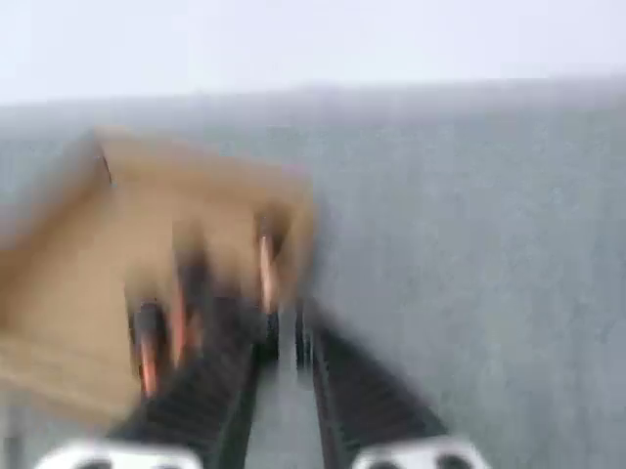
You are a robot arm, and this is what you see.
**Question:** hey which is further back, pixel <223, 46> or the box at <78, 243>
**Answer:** Pixel <223, 46>

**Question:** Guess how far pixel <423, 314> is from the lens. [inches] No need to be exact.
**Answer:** 11 in

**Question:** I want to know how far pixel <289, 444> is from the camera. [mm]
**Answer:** 220 mm

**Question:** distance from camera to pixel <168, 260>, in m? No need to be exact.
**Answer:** 0.30 m

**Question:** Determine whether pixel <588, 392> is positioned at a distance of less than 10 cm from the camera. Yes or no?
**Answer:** No

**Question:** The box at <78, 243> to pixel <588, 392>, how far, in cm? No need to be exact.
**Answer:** 33 cm

